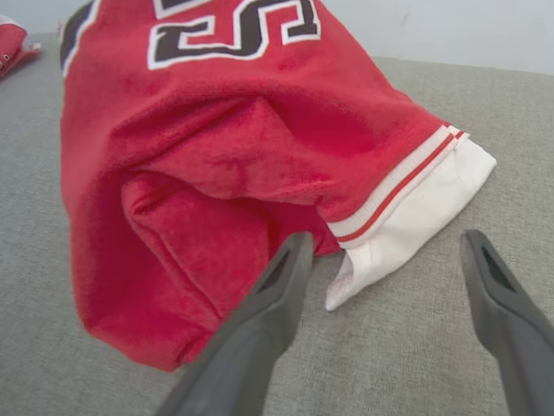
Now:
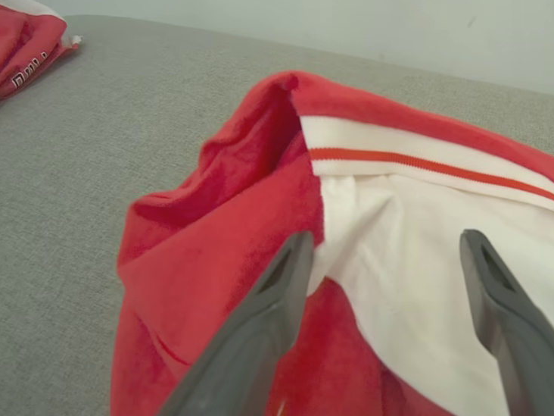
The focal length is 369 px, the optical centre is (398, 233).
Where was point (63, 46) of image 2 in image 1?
[24, 51]
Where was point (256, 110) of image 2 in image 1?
moved
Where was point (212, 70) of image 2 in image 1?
hidden
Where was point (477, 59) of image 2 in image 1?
[417, 50]
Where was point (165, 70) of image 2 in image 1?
hidden
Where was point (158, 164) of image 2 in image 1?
hidden
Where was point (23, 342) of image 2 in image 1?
out of view
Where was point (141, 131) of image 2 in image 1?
hidden
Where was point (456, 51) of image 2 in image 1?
[397, 44]
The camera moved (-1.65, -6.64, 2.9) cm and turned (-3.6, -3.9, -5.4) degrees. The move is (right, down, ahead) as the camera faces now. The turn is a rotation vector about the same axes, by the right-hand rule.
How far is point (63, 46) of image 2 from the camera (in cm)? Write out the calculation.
In image 1: (24, 51)
Lens distortion: too large to triangulate
Depth by eye ≈ 35.5 cm
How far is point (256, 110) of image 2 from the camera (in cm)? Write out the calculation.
In image 1: it moved, so can't triangulate
Depth by eye ≈ 12.8 cm
